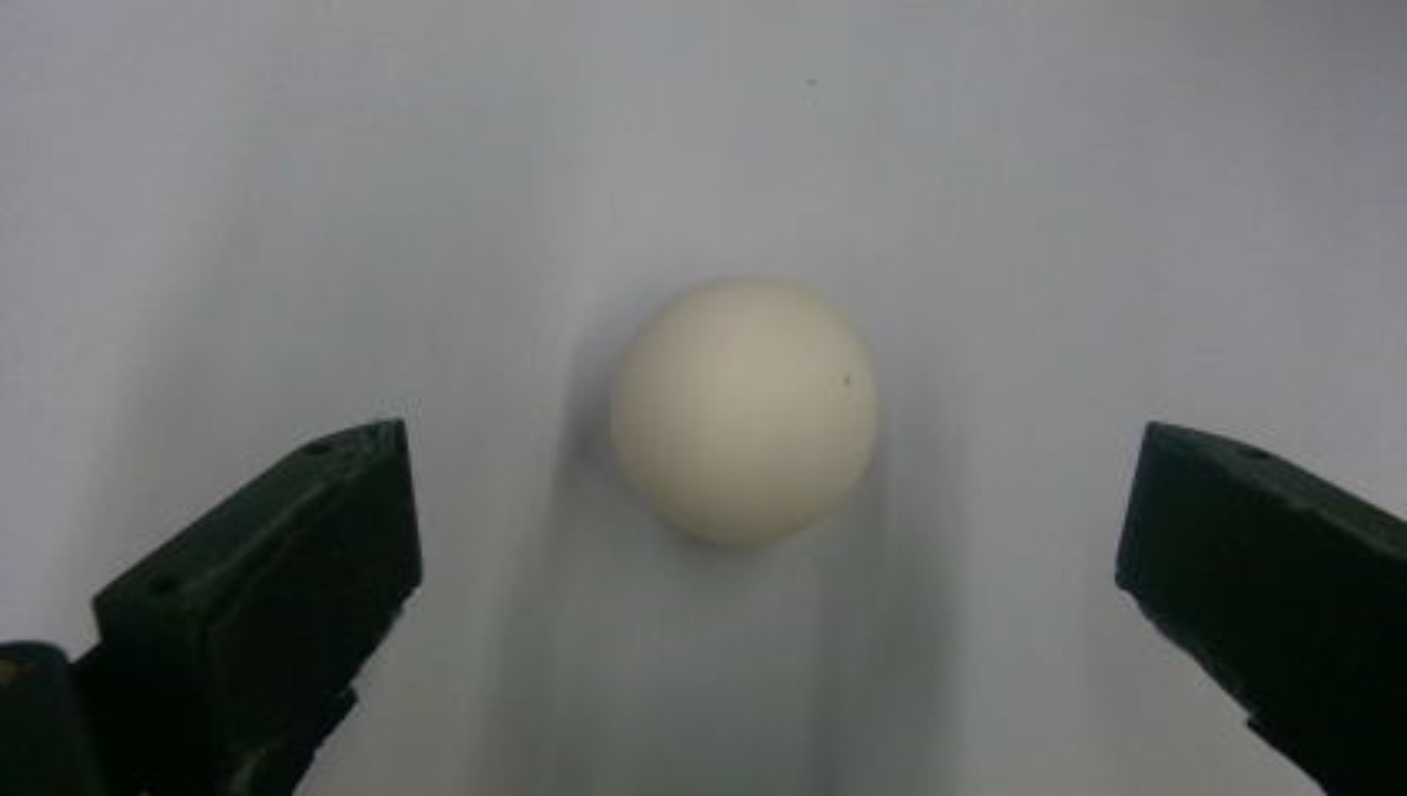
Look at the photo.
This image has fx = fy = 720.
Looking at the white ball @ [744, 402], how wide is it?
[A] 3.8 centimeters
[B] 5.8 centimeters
A

